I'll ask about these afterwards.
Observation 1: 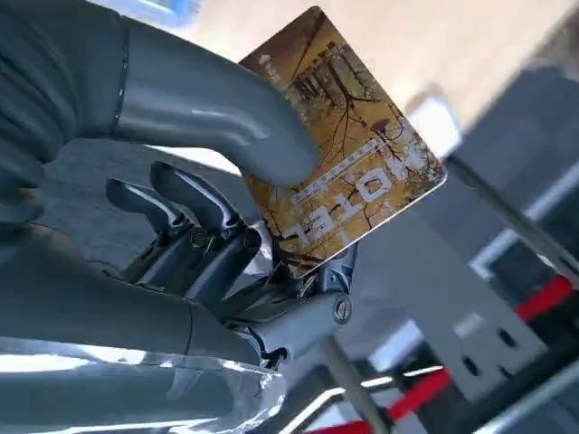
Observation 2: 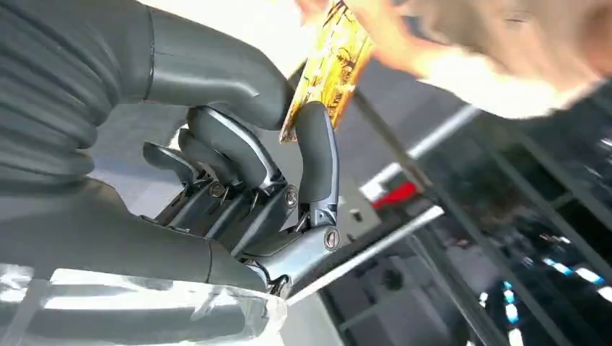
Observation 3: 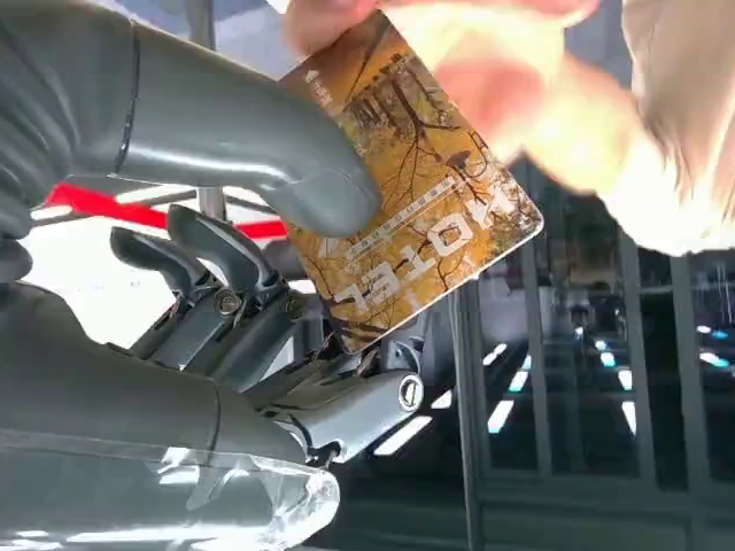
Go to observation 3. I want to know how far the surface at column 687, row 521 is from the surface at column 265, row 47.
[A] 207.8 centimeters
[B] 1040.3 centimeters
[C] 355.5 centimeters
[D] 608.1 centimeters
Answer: [C] 355.5 centimeters
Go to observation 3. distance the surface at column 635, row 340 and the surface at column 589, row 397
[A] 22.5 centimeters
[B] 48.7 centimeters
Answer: [B] 48.7 centimeters
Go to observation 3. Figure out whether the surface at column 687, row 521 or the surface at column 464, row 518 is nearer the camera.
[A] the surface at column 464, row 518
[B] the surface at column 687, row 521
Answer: [B] the surface at column 687, row 521
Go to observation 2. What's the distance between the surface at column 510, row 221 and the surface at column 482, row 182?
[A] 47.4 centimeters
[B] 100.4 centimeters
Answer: [A] 47.4 centimeters
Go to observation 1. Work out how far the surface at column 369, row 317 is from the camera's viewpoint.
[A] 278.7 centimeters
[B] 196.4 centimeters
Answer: [A] 278.7 centimeters
